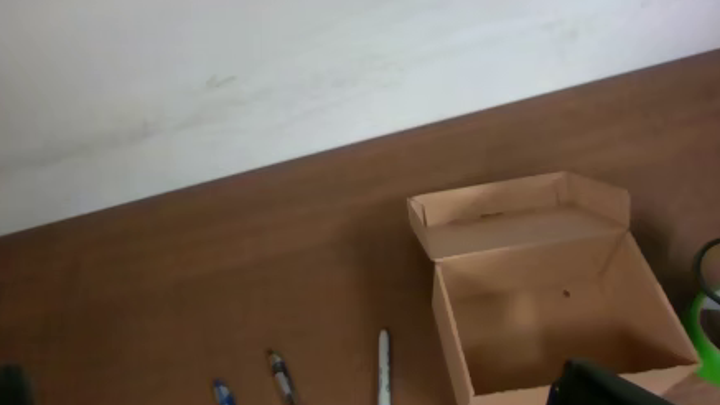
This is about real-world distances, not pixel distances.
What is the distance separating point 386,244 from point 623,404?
60.3cm

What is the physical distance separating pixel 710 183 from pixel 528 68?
0.259m

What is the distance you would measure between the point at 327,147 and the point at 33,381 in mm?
490

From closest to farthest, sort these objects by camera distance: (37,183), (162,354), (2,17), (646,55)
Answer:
(2,17), (162,354), (37,183), (646,55)

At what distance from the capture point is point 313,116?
0.718 meters

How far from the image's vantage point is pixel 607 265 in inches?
23.59

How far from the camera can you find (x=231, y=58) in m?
0.611

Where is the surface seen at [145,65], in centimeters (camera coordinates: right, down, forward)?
(-24.4, -15.7, 58.6)

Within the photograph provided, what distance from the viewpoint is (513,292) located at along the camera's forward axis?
627 mm

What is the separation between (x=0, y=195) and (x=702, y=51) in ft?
3.308

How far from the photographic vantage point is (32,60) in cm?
54.3

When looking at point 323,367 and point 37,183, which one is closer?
point 323,367

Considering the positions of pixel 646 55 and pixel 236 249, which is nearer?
pixel 236 249

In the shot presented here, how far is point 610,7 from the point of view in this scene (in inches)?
27.54

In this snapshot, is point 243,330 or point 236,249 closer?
point 243,330

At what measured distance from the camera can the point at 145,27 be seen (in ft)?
1.806

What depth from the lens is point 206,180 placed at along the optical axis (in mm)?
766

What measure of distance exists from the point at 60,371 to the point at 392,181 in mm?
489

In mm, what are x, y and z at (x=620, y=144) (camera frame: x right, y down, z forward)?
(337, -76, 736)

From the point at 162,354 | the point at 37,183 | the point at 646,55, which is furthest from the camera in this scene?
the point at 646,55

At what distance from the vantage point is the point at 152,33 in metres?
0.560

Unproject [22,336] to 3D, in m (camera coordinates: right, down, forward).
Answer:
(-0.441, 0.176, 0.652)

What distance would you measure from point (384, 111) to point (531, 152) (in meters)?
0.203
